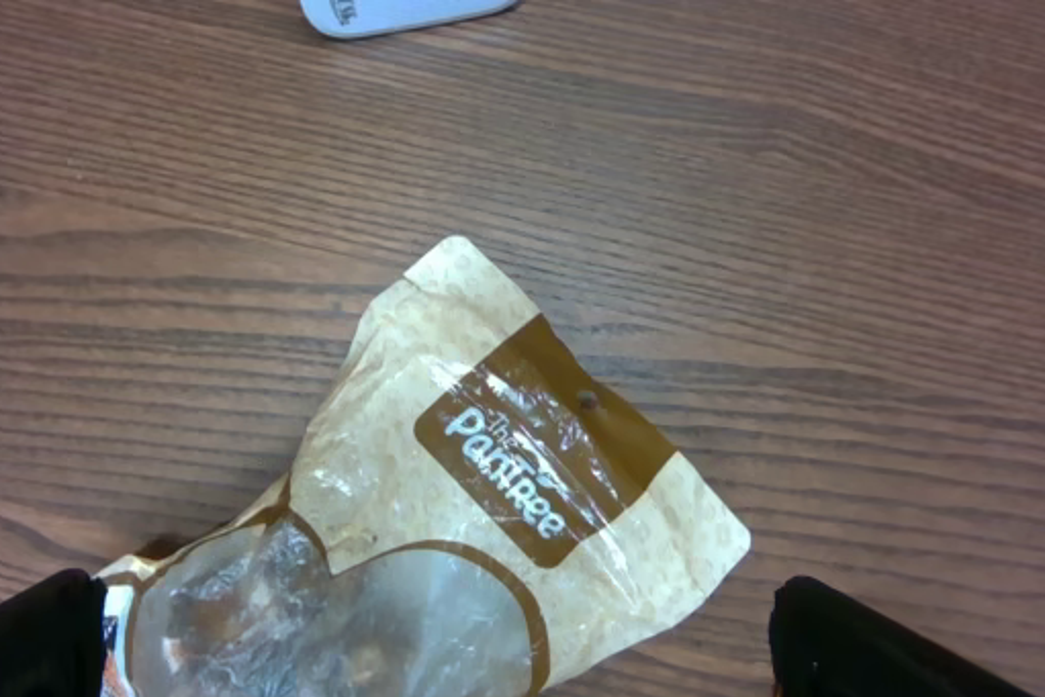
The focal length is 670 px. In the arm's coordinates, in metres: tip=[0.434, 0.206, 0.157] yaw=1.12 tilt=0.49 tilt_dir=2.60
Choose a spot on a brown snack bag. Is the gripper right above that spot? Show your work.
Brown snack bag: at (489, 534)
Where the gripper would land: (437, 490)
Error right in the picture ≈ 0.018 m
Error up in the picture ≈ -0.016 m
Picture right, in the arm's axes = (cos(yaw), sin(yaw)) = (cos(1.12), sin(1.12)) = (0.436, 0.900)
Picture up, in the arm's axes = (-sin(yaw), cos(yaw)) = (-0.900, 0.436)
Move = error right × picture right + error up × picture up = 0.018 × (0.436, 0.900) + (-0.016) × (-0.900, 0.436) = (0.022, 0.009) m
Target = tip + move = (0.434, 0.206) + (0.022, 0.009) = (0.456, 0.215) m
Distance to move = √(0.022² + 0.009²) = 0.024 m
Lined up (within 0.02 m)? 0.024 ≥ 0.02, so no
